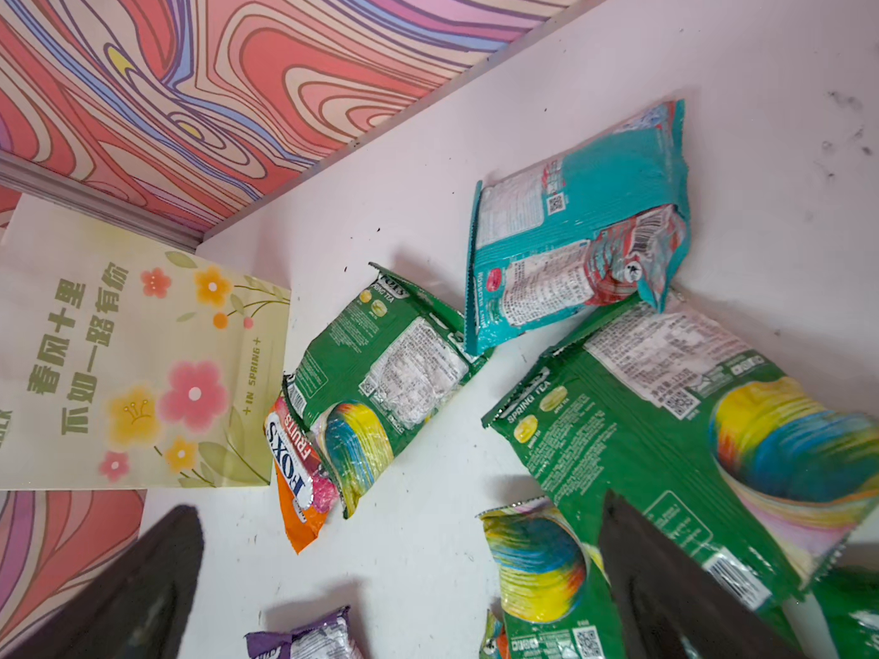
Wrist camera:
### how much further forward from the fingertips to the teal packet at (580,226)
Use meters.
Close to 0.193 meters.

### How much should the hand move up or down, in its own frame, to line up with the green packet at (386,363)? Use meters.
It's 0.115 meters down in the gripper's frame.

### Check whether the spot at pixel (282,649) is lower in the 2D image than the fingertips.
Yes.

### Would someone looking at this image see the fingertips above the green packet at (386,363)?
No.

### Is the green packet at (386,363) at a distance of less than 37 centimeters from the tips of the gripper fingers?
Yes.

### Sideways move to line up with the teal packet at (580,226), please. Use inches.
That's 4.8 inches to the right.

